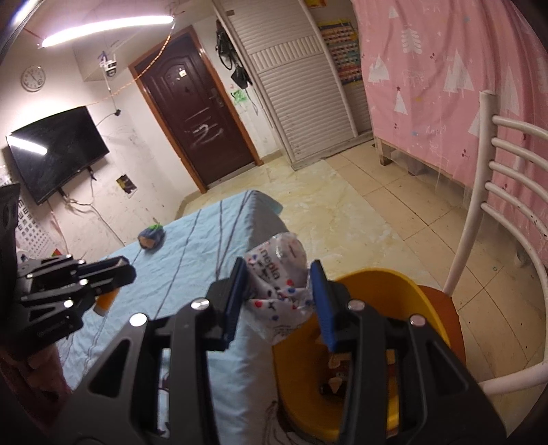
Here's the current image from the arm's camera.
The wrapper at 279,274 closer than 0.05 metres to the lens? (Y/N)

N.

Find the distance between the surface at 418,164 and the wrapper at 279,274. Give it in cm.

152 centimetres.

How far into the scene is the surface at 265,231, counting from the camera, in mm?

313 millimetres.

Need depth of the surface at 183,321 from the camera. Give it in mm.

68 millimetres.

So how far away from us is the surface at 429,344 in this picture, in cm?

5 centimetres.

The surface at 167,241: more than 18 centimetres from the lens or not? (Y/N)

Y.

